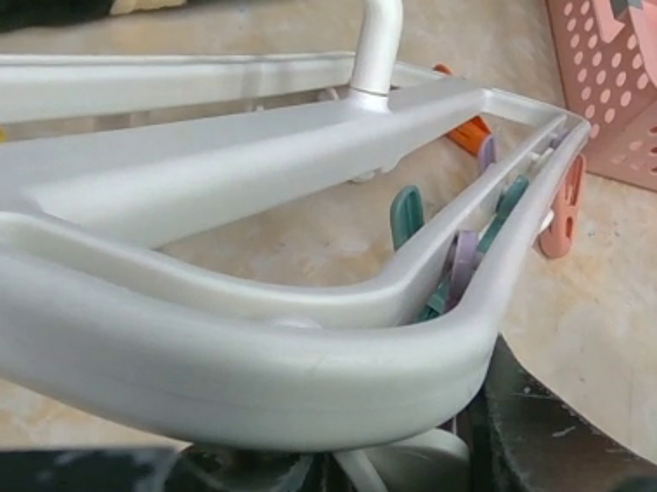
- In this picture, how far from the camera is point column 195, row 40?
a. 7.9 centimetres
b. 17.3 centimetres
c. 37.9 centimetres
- c. 37.9 centimetres
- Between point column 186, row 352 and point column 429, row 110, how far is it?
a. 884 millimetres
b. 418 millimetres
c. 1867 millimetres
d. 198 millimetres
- d. 198 millimetres
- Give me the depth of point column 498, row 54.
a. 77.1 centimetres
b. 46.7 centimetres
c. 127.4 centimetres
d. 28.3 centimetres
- b. 46.7 centimetres
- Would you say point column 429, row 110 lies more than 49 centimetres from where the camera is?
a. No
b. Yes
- a. No
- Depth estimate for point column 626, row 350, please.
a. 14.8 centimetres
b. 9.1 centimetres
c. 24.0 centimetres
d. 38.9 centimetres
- d. 38.9 centimetres
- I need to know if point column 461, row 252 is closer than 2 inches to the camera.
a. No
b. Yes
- a. No
